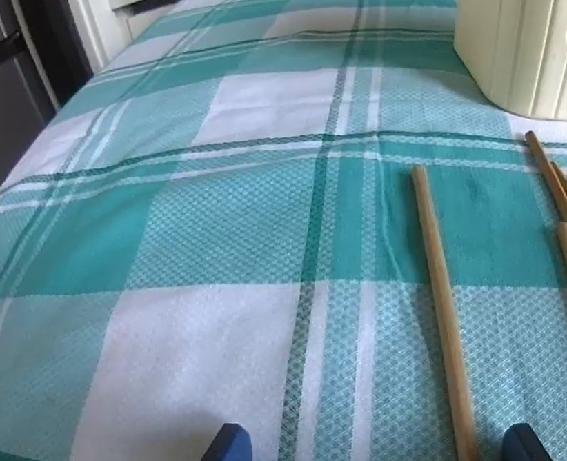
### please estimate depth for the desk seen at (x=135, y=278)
Around 6.9 inches

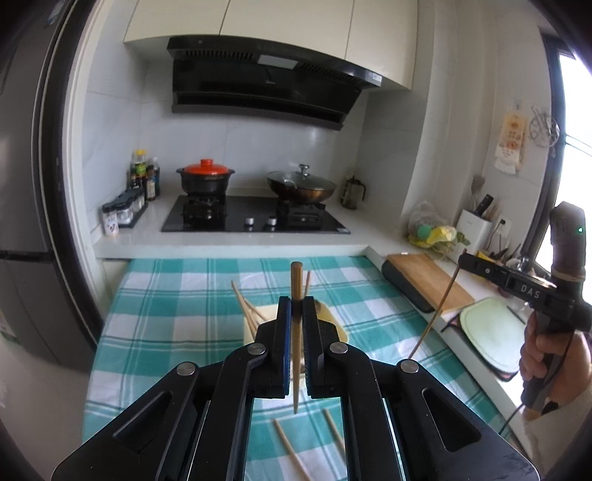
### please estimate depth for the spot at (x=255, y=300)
Around 23.2 inches

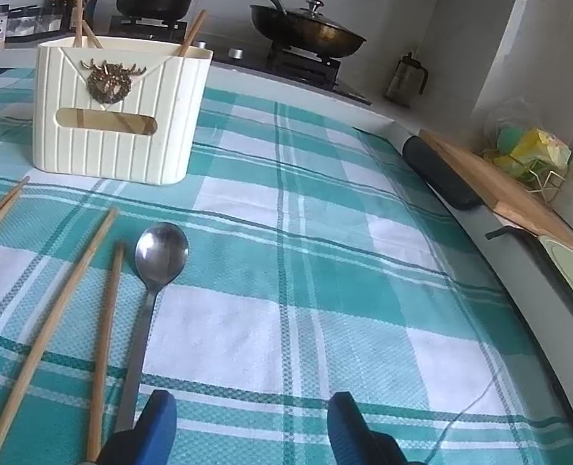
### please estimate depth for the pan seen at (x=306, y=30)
Around 33.4 inches

